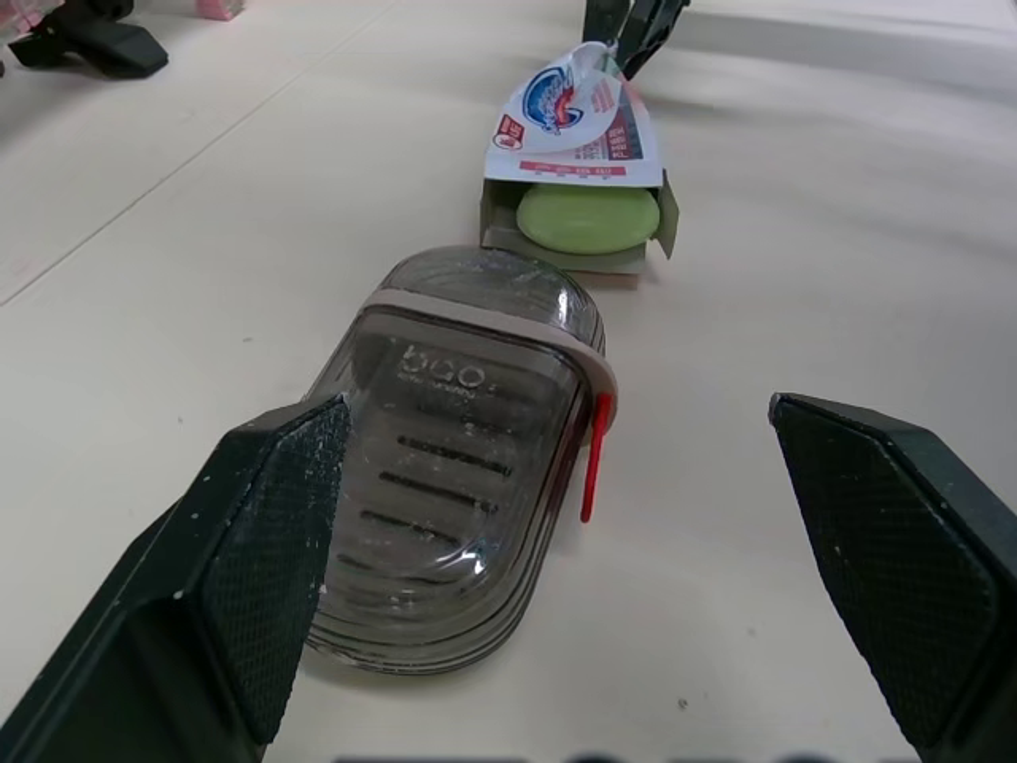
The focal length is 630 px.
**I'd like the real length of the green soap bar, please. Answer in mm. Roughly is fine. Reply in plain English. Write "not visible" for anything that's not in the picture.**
Along its longest axis, the green soap bar measures 48 mm.

